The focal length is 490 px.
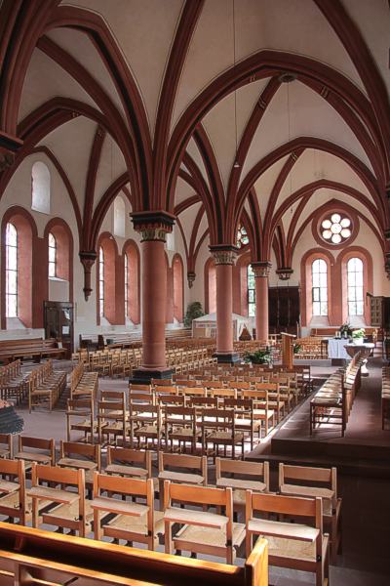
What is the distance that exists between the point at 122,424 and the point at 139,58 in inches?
381

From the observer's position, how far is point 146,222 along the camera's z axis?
1466 centimetres

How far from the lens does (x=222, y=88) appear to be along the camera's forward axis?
14.8 m

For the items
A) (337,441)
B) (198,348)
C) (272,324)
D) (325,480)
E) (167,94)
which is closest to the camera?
(325,480)

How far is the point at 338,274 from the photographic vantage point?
34406mm

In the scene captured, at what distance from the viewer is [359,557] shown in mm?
4430

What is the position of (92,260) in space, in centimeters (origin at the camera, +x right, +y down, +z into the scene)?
(-535, -170, 2561)

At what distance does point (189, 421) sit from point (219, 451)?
86 cm

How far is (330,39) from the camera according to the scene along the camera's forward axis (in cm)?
1341

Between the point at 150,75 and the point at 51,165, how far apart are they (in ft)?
36.6

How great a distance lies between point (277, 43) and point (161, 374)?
33.9 ft

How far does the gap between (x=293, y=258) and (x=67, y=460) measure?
104 feet

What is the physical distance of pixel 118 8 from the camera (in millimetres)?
11781

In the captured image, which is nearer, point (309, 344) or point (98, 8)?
point (98, 8)

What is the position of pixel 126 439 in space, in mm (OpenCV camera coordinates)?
(-1217, 2598, 8719)

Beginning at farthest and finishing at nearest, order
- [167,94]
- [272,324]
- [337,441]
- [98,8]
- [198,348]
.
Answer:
1. [272,324]
2. [198,348]
3. [167,94]
4. [98,8]
5. [337,441]

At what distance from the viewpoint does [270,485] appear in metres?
6.46

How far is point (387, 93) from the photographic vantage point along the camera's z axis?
460 inches

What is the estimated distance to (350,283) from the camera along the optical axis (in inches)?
1359

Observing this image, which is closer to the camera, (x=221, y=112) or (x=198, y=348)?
(x=221, y=112)

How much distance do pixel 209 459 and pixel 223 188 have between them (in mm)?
14307

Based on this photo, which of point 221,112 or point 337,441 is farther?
point 221,112

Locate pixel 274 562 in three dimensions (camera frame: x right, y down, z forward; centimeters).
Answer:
(58, 196, 360)
